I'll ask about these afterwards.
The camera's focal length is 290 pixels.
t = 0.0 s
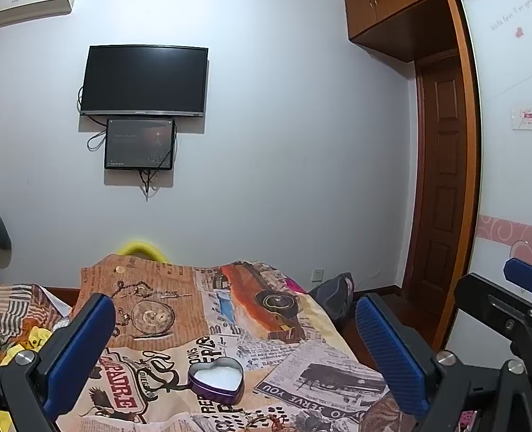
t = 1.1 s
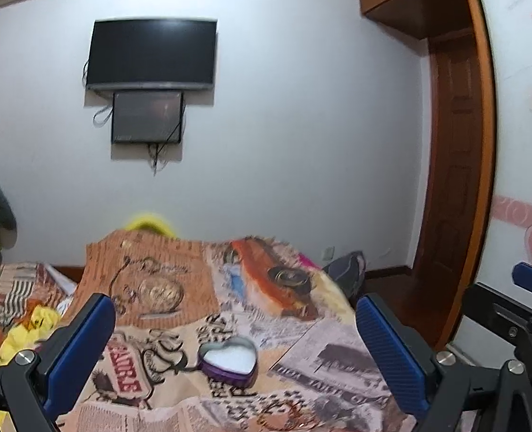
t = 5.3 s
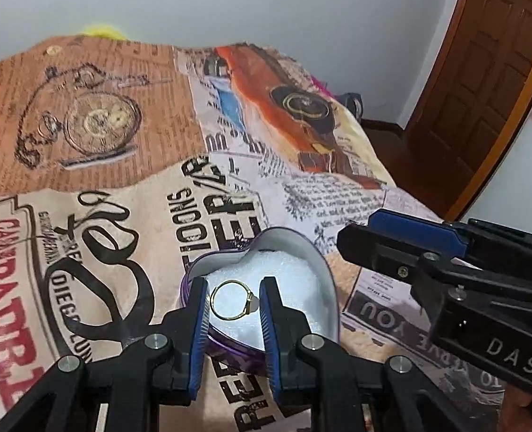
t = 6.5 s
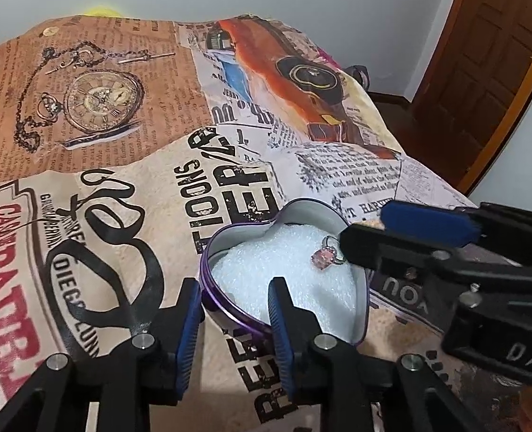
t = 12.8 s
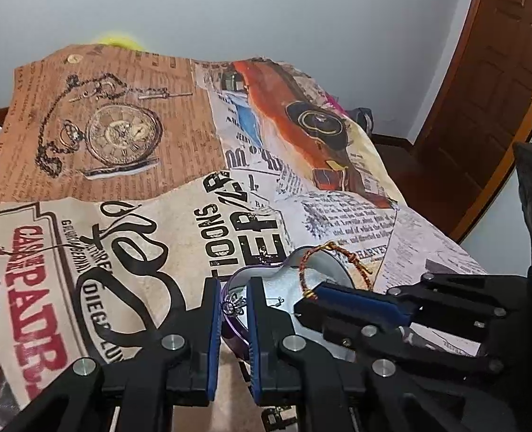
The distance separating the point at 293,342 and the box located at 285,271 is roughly 0.13 m.
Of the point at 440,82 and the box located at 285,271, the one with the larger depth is the point at 440,82.
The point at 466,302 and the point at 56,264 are 0.28 m apart.
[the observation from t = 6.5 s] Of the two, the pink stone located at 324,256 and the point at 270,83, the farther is the point at 270,83.
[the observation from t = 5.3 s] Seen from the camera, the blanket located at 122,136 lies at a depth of 0.38 m.
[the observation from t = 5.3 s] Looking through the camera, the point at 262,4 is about 1.11 m away.
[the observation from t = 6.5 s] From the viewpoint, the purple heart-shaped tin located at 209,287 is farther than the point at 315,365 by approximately 0.07 m.
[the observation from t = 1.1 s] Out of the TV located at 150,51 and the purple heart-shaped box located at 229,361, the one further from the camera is the TV.
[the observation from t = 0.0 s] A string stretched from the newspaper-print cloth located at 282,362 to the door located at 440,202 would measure 1.92 m.
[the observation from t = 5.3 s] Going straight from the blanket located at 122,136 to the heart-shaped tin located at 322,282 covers 0.35 m.
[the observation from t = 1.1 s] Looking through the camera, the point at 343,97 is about 1.79 m away.
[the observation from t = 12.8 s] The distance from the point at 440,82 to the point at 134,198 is 2.15 m.
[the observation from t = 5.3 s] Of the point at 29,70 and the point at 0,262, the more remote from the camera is the point at 29,70.
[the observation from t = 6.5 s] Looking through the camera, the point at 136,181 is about 0.24 m away.
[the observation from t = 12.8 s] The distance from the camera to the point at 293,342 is 0.08 m.
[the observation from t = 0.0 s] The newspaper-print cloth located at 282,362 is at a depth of 0.54 m.
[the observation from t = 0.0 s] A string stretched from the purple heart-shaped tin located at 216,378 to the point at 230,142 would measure 1.44 m.
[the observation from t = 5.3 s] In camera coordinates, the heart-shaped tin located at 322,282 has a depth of 0.19 m.
